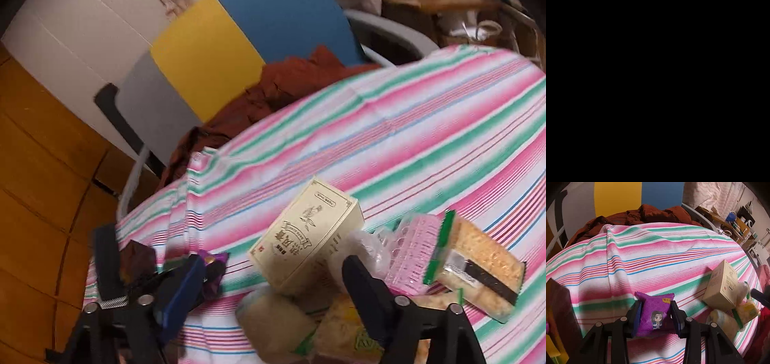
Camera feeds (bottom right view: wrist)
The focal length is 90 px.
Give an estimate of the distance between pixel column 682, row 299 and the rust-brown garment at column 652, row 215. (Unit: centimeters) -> 39.9 cm
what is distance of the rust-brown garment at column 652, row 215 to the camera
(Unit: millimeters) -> 331 mm
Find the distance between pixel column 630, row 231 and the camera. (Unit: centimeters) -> 19.3 cm
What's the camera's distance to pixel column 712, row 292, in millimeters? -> 124 mm
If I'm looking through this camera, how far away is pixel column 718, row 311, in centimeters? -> 10.5 cm
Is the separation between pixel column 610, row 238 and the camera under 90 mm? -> no
